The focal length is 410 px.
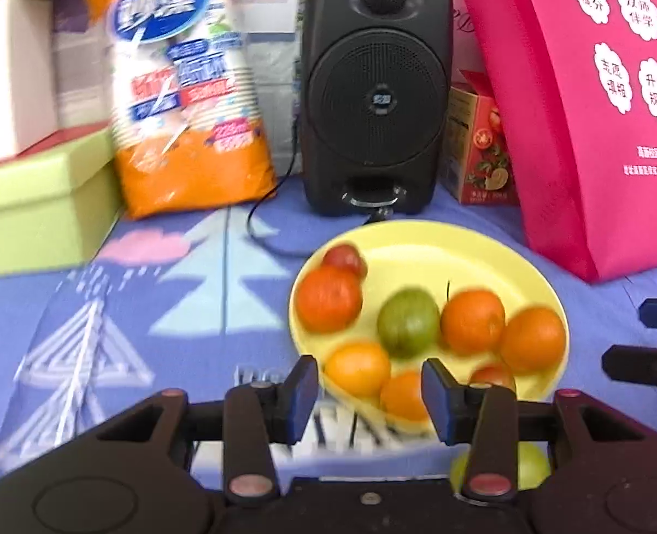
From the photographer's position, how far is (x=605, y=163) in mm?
292

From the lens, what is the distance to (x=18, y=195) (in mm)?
260

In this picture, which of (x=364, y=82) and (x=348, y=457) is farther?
(x=364, y=82)

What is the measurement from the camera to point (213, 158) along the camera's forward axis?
361 millimetres

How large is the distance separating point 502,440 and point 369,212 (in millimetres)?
330

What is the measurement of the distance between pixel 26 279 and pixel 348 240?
29.3cm

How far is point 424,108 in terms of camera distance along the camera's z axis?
33.2cm

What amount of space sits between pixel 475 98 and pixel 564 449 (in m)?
0.368

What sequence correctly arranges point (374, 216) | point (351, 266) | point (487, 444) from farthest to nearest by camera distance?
point (374, 216) > point (351, 266) > point (487, 444)

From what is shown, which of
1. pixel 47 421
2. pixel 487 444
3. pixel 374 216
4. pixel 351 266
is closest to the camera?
pixel 487 444

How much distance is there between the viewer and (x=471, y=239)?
0.328 m

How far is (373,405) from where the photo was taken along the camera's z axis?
21.6 centimetres

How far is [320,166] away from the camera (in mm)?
356

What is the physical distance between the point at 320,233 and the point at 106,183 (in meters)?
0.213

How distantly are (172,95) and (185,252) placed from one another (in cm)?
14.4

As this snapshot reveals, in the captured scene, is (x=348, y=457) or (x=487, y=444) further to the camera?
(x=348, y=457)

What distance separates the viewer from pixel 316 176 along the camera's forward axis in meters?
0.362

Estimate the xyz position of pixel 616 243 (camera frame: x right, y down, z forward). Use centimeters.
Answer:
(25.8, -2.2, 30.2)

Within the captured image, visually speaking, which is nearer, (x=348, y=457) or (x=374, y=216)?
(x=348, y=457)

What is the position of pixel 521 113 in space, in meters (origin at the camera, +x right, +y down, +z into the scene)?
(0.169, -0.138, 0.317)

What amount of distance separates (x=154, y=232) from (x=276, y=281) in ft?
0.454

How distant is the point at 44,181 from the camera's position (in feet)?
0.855

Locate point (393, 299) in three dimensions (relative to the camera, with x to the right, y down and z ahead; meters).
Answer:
(0.040, 0.020, 0.250)
